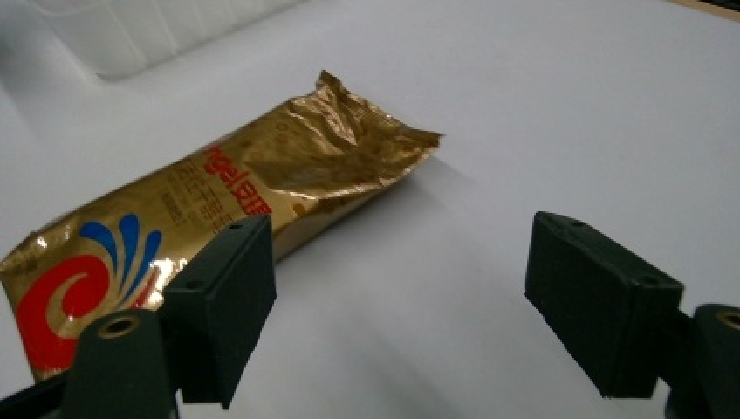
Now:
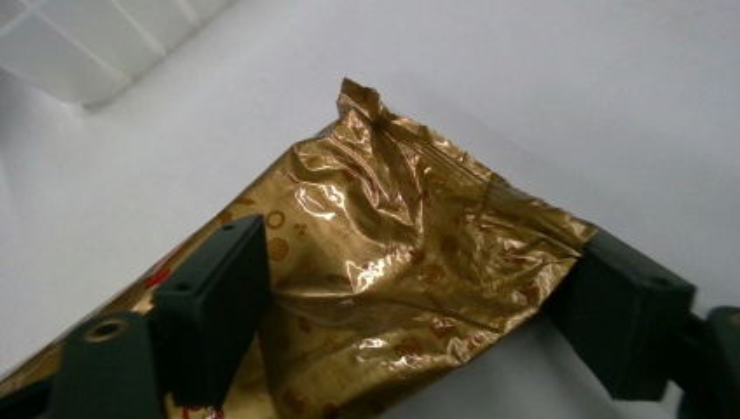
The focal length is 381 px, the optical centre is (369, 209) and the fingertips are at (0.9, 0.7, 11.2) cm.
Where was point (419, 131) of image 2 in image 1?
[362, 102]
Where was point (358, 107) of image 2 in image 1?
[329, 85]
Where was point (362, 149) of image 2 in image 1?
[331, 104]
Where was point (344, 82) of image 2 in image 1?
[322, 72]
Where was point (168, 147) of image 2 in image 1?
[181, 109]
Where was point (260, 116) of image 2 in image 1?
[254, 96]
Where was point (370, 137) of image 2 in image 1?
[336, 101]
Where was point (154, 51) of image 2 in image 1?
[170, 50]
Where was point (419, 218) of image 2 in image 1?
[360, 142]
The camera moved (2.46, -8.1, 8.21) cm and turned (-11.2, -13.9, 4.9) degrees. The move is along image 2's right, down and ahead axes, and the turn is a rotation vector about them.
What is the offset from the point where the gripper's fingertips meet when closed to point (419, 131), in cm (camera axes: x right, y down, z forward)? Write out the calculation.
Same point in image 1: (362, 102)
Lens distortion: small
With the camera's turn undone = (362, 102) rotated by (11.2, 13.9, -4.9) degrees = (446, 9)
Disparity in y = 9 − 131 = -122 px
Pixels from centre = 9 − 209 = -200 px
Depth = (focal length × move down − pixels from centre × move ahead) / disparity = (381 × (-8.1) − (-200) × 8.21) / (-122) = (-3086.1 − (-1642)) / (-122) = -1444.1 / (-122) = 11.8 cm
Right of the camera = (x − centre x) × depth / focal length = (419 − 369) × 11.8 / 381 = 1.5 cm
Down from the camera = (y − centre y) × depth / focal length = (131 − 209) × 11.8 / 381 = -2.4 cm
Offset = (right, down, depth) − fingertips = (1.5, -2.4, 11.8) − (0.9, 0.7, 11.2) = (0.6, -3.1, 0.6) cm
Between the fingers? no
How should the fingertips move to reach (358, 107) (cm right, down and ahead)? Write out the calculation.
Same point in image 1: (329, 85)
Lens distortion: small
With the camera's turn undone = (329, 85) rotated by (11.2, 13.9, -4.9) degrees = (408, -4)
Disparity in y = -4 − 107 = -111 px
Pixels from centre = -4 − 209 = -213 px
Depth = (focal length × move down − pixels from centre × move ahead) / disparity = (381 × (-8.1) − (-213) × 8.21) / (-111) = (-3086.1 − (-1748.73)) / (-111) = -1337.37 / (-111) = 12.0 cm
Right of the camera = (x − centre x) × depth / focal length = (358 − 369) × 12.0 / 381 = -0.3 cm
Down from the camera = (y − centre y) × depth / focal length = (107 − 209) × 12.0 / 381 = -3.2 cm
Offset = (right, down, depth) − fingertips = (-0.3, -3.2, 12.0) − (0.9, 0.7, 11.2) = (-1.2, -3.9, 0.8) cm
Between the fingers? no
